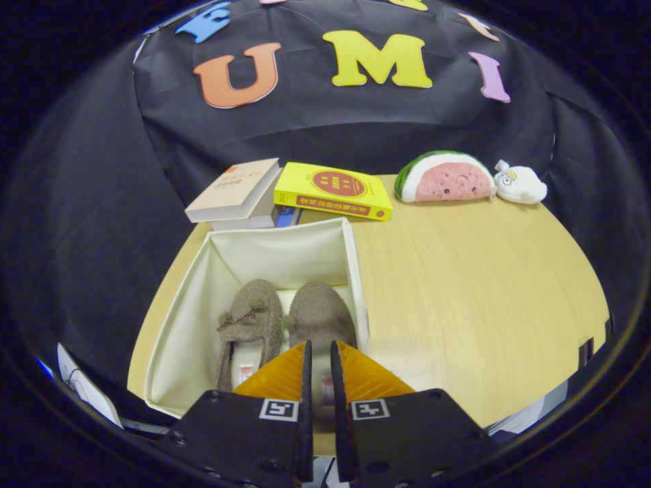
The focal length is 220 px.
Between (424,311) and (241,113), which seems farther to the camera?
(241,113)

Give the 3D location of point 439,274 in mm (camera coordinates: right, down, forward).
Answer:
(200, 60, 346)

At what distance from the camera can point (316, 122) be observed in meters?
0.639

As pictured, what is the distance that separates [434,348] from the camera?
0.791 feet

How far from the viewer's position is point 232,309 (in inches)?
10.65

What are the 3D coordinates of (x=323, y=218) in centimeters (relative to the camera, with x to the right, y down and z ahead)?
(-0.6, -6.7, 50.1)

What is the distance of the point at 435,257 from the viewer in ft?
1.247

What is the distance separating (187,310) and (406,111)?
840 mm

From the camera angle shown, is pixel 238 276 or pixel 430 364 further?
pixel 238 276

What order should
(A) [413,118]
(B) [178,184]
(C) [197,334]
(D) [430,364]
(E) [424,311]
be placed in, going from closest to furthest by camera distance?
(C) [197,334] → (D) [430,364] → (E) [424,311] → (A) [413,118] → (B) [178,184]

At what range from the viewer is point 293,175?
49.5 centimetres

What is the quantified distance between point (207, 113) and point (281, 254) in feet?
2.537

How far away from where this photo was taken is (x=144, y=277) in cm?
65.1

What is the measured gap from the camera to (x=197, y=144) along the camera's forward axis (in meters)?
0.666

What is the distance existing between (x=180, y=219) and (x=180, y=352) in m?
0.897

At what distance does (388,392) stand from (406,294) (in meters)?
0.271

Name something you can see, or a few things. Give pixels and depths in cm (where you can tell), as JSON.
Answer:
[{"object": "yellow book", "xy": [332, 191], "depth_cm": 46.8}, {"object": "small white plush toy", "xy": [520, 184]}, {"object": "plush watermelon slice", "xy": [445, 177], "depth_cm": 45.5}, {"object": "beige book", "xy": [234, 190], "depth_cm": 46.4}, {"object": "storage box", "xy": [186, 325], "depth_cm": 18.1}]

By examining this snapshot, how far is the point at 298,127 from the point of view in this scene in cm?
65.5
